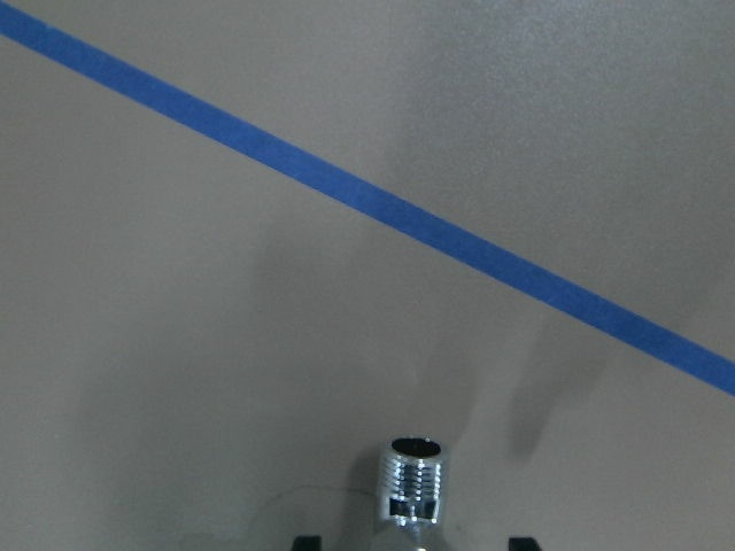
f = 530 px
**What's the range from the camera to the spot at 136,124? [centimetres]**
About 17.8 centimetres

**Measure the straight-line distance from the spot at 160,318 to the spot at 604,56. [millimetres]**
About 171 millimetres

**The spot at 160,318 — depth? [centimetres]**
About 18.5 centimetres

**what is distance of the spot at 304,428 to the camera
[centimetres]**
About 18.7 centimetres

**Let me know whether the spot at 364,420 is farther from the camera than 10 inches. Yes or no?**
No

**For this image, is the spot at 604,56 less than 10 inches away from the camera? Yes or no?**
Yes

